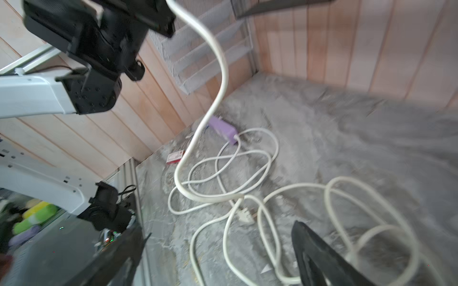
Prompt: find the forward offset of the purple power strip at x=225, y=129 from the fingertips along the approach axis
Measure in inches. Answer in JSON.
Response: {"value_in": 16.6}

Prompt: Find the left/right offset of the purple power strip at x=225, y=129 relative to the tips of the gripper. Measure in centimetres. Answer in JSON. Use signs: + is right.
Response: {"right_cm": 1.3}

